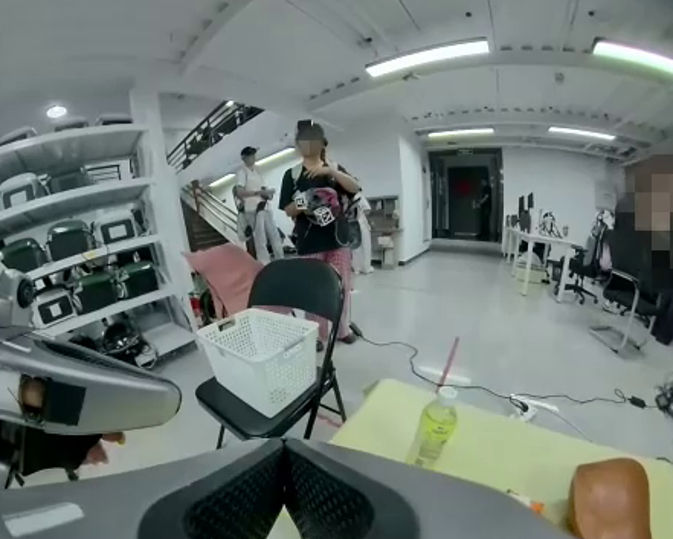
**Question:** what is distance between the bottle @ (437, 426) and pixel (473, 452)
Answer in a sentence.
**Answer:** The distance separating the bottle @ (437, 426) and pixel (473, 452) is roughly 0.23 m.

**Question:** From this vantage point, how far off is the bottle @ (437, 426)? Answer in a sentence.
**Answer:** From the viewpoint of this photo, the bottle @ (437, 426) is 0.32 m away.

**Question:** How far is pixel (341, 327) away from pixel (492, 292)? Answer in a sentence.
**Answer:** From pixel (341, 327) to pixel (492, 292) it is 2.25 m.

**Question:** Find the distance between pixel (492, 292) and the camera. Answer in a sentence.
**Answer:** The scene depth at pixel (492, 292) is 2.80 m.

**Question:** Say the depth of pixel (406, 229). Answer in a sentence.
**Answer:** The z-distance from the camera to pixel (406, 229) is 4.48 m.

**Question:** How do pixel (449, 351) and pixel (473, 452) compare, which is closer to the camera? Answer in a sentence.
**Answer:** Between pixel (449, 351) and pixel (473, 452), the one that comes first in depth is pixel (473, 452).

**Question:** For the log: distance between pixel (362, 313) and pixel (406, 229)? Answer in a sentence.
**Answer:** Pixel (406, 229) lies at a distance from pixel (362, 313) of about 2.69 m.

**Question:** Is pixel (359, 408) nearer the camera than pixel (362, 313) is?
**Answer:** yes

